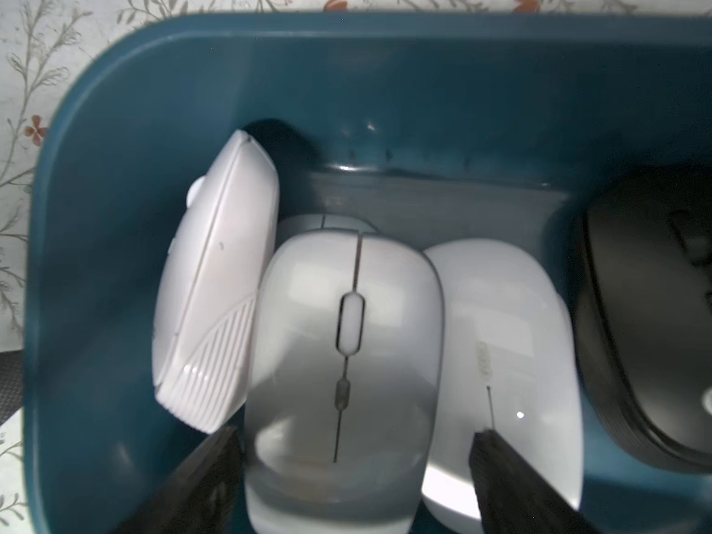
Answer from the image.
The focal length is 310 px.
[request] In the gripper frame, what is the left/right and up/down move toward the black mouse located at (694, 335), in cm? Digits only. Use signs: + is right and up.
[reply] [10.8, 2.6]
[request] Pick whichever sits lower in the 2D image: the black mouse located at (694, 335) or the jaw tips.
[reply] The jaw tips
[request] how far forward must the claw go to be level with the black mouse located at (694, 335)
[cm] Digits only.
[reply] 1.9
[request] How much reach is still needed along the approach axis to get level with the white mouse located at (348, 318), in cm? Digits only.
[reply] 0.8
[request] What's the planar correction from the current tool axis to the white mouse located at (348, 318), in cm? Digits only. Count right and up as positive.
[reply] [-0.4, 3.9]
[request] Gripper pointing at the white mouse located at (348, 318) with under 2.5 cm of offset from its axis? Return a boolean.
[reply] False
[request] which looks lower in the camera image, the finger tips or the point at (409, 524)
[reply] The point at (409, 524)
